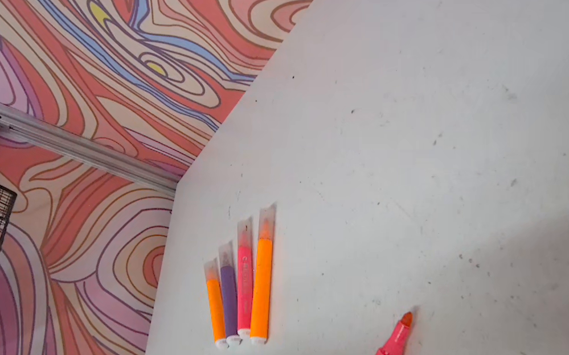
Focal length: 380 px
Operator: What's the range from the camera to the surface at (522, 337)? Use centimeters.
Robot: The surface at (522, 337) sits about 16.3 cm away.
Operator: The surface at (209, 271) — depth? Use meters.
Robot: Approximately 0.487 m.
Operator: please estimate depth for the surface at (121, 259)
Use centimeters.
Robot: About 76.9 cm.
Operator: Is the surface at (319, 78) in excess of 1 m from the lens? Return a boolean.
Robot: false
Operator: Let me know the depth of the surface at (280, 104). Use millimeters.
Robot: It's roughly 494 mm from the lens.
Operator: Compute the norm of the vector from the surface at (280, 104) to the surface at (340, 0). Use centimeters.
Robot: Close to 12.6 cm.
